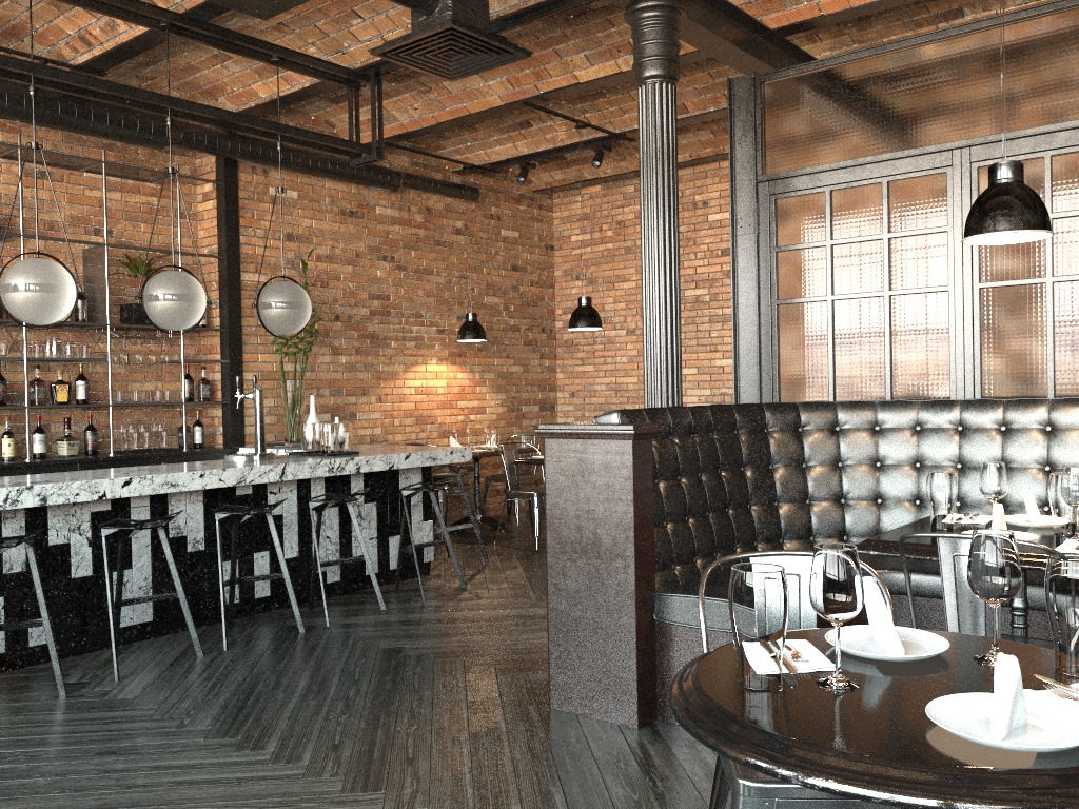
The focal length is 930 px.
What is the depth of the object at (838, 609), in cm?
164.3
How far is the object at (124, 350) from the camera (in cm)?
679.9
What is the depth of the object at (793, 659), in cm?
179.8
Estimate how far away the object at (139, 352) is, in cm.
688.4
